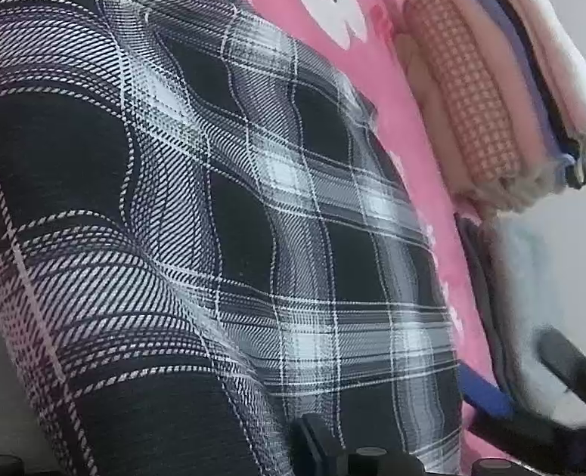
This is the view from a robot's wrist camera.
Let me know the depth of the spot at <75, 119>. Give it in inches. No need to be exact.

4 inches

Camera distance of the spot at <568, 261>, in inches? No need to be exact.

59 inches

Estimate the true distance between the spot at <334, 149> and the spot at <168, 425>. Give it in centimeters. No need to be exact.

15 centimeters

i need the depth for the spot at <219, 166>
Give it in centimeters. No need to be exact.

14 centimeters

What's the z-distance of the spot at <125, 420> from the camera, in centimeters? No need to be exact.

7 centimeters

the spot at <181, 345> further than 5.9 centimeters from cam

yes

